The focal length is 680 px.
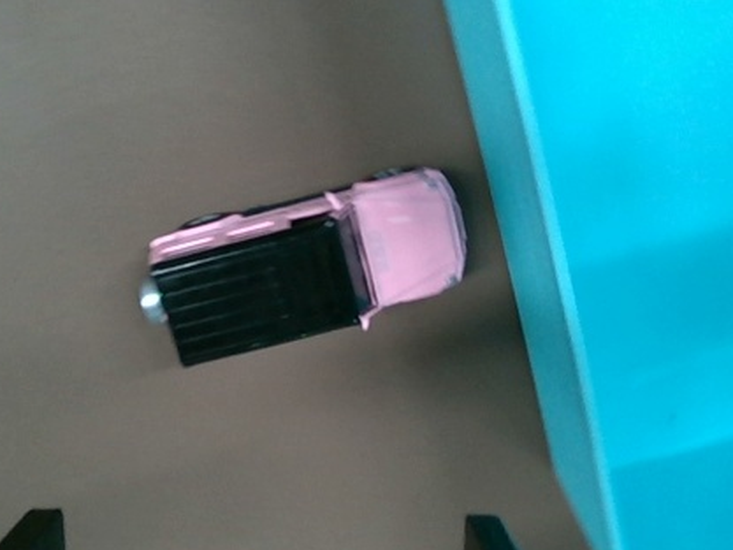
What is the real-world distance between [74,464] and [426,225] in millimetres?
155

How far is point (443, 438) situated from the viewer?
0.258m

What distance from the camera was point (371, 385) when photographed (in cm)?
24.9

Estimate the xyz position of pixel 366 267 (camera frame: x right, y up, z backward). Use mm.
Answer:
(0, 2, -223)

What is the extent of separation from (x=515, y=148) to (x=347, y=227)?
62 mm

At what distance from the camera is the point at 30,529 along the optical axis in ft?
0.431

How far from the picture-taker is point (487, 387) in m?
0.256

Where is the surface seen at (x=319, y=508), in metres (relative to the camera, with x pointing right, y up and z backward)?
(-0.019, -0.090, -0.261)

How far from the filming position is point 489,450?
0.262m

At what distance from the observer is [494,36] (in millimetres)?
167

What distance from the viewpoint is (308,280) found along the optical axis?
220 millimetres

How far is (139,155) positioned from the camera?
8.58 inches

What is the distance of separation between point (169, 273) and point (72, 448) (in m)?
0.082

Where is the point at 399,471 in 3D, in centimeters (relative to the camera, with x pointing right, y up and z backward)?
(1.2, -7.5, -26.0)

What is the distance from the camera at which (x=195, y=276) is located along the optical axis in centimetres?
21.7

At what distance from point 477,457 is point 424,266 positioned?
84 mm
